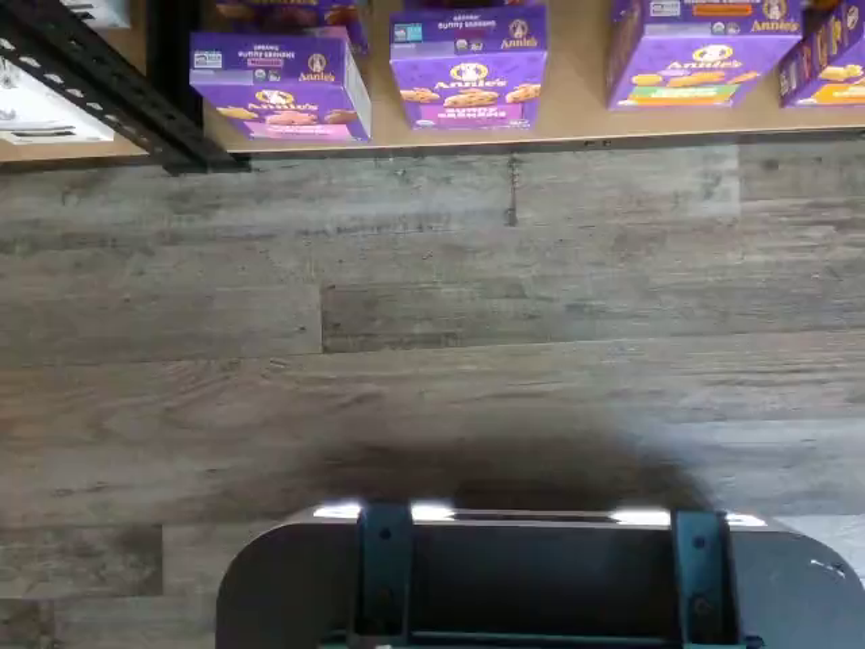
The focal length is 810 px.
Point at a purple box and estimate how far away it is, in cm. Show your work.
Location: (695, 53)
Edges: (610, 54), (783, 54)
Apparent size = 783 - 610 = 173 px
Actual size ≈ 17.4 cm
Distance = focal length * actual size / apparent size = 810 * 17.4 / 173 = 81.5 cm
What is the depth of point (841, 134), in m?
0.963
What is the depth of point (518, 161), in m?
0.981
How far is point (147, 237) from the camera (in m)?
1.002
